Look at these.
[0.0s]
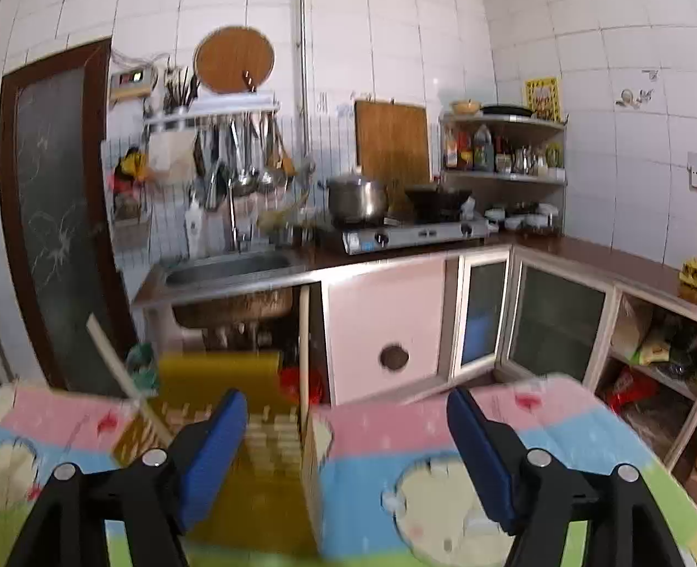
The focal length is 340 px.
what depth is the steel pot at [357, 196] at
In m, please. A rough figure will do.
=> 1.27
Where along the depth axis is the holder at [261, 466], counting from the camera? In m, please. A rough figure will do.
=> 0.19
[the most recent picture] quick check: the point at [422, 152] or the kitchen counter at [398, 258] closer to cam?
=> kitchen counter at [398, 258]
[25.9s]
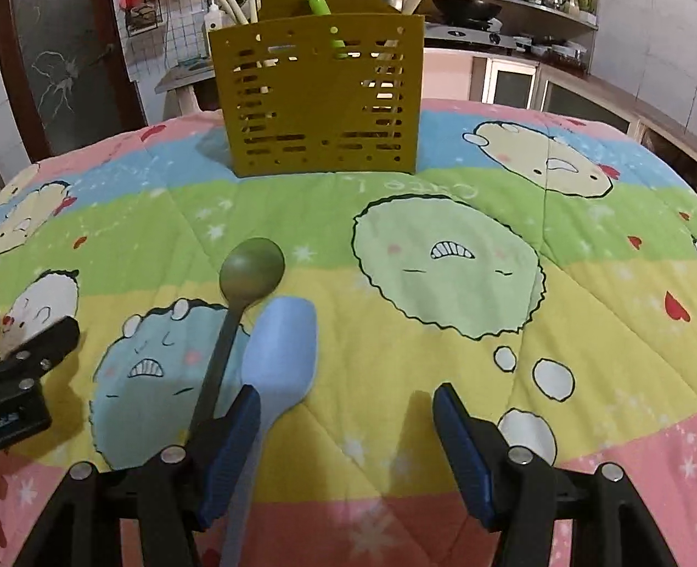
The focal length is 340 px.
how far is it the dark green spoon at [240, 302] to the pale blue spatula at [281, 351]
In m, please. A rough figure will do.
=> 0.04
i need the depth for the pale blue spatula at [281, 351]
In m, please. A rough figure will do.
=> 0.14
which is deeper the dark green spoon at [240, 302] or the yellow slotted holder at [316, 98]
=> yellow slotted holder
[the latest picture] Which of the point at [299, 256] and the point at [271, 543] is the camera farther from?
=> point at [299, 256]
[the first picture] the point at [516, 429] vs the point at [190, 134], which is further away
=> point at [190, 134]
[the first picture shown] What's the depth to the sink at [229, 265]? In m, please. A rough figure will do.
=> 1.22
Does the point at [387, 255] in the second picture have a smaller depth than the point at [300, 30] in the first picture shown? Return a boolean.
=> true
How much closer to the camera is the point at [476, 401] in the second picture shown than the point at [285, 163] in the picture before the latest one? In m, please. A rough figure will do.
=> 1.30
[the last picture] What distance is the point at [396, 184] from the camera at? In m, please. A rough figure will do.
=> 0.24
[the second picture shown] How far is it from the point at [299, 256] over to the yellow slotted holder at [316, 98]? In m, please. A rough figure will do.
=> 0.13
